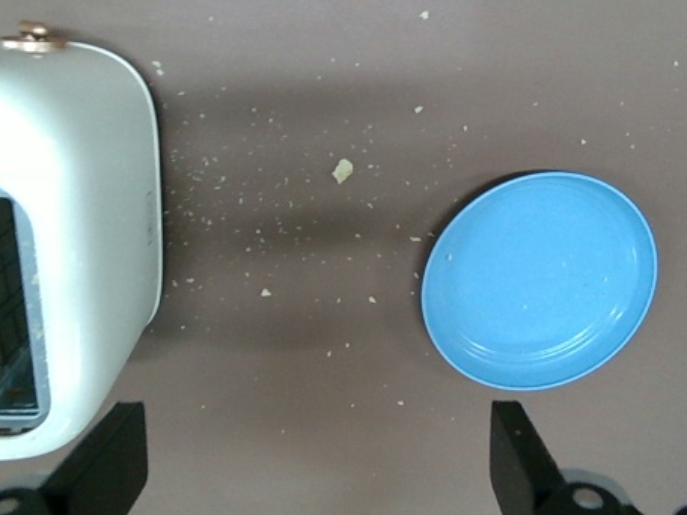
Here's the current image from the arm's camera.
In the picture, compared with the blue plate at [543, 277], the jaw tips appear lower.
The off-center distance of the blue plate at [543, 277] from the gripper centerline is 0.168 metres to the right.
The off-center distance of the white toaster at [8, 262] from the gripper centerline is 0.187 metres to the left.
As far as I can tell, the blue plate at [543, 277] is 0.497 metres from the camera.
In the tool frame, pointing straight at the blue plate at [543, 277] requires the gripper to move down.
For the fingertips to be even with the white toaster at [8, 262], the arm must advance 0.163 metres.
